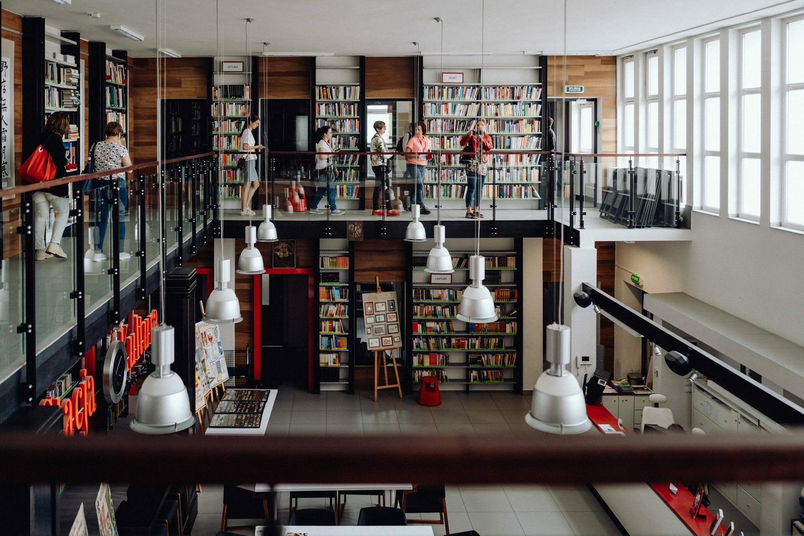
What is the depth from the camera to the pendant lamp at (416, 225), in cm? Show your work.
Edges: (419, 205), (412, 241)
Real span parallel to the image plane ≈ 39.3 cm
Span in pixels = √((419 − 412)² + (241 − 205)²) = 37 px
Focal length ≈ 740 px
Depth = focal length × real span ÷ span in pixels = 740 × 39.3 ÷ 37 = 786.0 cm
